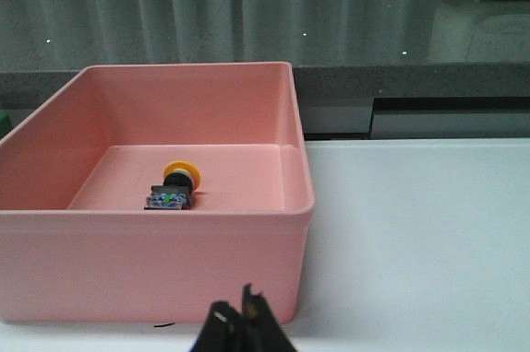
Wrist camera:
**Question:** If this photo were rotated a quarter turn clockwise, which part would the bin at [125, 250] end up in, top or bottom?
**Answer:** top

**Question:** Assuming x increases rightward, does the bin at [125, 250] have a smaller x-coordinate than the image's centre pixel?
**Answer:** yes

